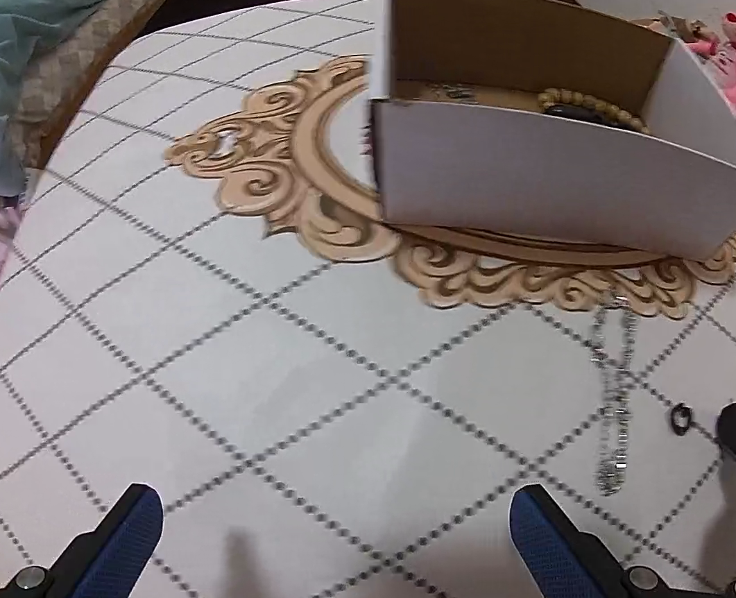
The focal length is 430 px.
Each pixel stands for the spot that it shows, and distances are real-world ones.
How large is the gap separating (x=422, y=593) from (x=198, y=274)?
0.164 m

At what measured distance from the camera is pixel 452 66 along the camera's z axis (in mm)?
227

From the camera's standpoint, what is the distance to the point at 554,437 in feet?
0.480

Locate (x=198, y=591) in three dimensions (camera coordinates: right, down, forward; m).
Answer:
(-0.063, 0.109, 0.123)

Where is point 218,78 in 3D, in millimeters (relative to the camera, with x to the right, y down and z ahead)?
(-101, -161, 261)

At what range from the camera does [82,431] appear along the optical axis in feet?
0.503

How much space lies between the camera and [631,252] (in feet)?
0.598

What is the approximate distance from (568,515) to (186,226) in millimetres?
214

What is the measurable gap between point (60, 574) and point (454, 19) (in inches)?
10.92

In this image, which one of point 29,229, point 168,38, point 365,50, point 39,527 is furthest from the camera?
point 168,38

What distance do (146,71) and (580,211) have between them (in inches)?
12.98

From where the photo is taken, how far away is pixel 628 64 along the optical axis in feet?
0.646

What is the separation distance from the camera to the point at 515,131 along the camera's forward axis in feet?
0.432

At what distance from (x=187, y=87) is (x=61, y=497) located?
27.0 cm

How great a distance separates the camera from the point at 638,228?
0.167 metres

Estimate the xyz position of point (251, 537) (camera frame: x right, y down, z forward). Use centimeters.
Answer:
(-4.2, 8.7, 13.4)

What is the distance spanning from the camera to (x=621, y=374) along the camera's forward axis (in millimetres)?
156

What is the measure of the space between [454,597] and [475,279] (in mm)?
126

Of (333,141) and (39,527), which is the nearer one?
(39,527)

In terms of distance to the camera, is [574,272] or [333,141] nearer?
[574,272]

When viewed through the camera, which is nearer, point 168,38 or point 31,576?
point 31,576

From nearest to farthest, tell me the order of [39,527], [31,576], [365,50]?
[31,576]
[39,527]
[365,50]

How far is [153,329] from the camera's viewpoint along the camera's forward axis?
0.174 meters
